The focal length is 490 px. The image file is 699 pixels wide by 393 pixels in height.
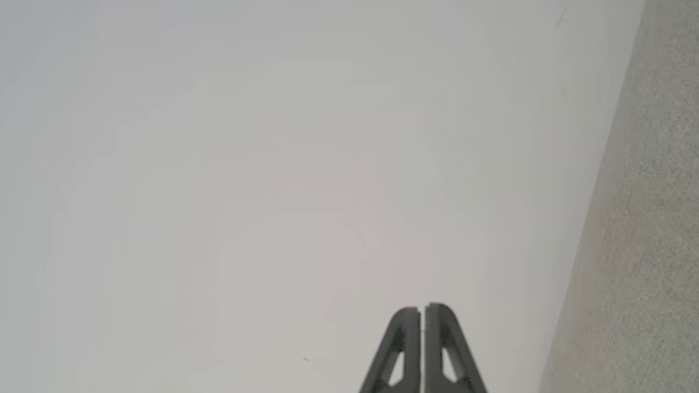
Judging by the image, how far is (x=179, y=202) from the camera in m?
0.597

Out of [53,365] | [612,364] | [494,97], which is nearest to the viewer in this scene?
[612,364]

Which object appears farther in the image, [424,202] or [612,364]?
[424,202]

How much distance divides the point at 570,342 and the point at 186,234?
1.480ft

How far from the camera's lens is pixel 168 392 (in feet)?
2.300

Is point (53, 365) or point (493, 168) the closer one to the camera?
point (493, 168)

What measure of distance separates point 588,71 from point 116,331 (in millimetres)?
666

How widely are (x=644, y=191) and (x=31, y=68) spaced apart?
1.923 feet

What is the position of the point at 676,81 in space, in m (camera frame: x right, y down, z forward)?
(0.182, -0.065, 0.253)

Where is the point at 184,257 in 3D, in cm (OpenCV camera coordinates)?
(-20.1, 7.7, 62.3)

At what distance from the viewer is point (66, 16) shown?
526 mm

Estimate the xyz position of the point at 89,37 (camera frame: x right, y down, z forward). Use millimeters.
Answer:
(-258, -158, 533)

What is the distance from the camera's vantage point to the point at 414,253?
1.921 feet

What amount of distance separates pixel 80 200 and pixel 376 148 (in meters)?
0.349

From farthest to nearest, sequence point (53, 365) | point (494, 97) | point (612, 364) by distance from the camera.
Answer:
point (53, 365) > point (494, 97) > point (612, 364)

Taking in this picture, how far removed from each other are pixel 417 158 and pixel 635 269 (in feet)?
1.010

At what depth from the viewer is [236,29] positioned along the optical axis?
532mm

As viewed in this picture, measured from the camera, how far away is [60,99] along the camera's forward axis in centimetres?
55.9

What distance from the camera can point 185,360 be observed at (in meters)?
0.679

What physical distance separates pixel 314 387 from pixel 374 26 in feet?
1.570

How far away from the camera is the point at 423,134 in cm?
55.1

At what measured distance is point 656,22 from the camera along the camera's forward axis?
0.293 meters

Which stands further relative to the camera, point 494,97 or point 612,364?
point 494,97
